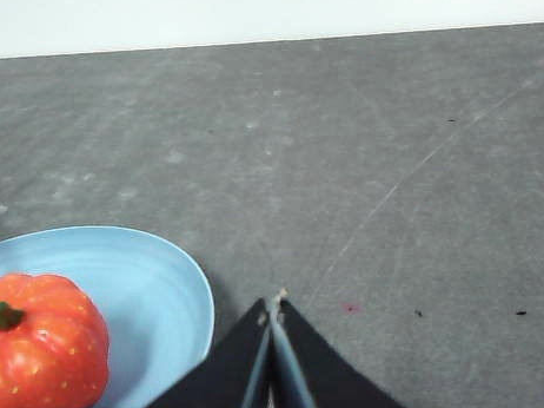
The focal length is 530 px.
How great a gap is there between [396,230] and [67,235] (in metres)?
0.216

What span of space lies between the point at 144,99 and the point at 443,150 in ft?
1.098

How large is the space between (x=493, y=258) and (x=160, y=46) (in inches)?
23.56

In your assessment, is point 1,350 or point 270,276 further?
point 270,276

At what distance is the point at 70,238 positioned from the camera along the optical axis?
1.135 ft

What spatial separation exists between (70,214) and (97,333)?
0.186m

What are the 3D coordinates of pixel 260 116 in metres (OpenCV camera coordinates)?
(-0.011, -0.088, 0.532)

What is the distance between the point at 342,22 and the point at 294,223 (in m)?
0.448

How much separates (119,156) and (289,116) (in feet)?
0.547

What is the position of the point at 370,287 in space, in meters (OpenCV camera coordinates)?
(0.058, 0.049, 0.311)

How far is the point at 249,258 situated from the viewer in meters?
0.345

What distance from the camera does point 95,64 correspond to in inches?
28.71

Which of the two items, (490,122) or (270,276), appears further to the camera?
(490,122)

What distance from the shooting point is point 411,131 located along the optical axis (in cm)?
46.9

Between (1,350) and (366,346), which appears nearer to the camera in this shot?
(1,350)

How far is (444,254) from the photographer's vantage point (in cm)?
32.8

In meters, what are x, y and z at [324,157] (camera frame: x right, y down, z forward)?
(0.044, -0.039, 0.447)

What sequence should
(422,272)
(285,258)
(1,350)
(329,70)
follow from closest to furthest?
1. (1,350)
2. (422,272)
3. (285,258)
4. (329,70)

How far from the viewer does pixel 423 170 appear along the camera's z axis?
41.3cm

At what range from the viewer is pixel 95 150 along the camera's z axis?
501mm

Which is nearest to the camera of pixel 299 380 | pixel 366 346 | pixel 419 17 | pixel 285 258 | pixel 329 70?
pixel 299 380

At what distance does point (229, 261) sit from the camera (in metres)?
0.344

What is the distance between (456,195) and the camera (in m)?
0.380
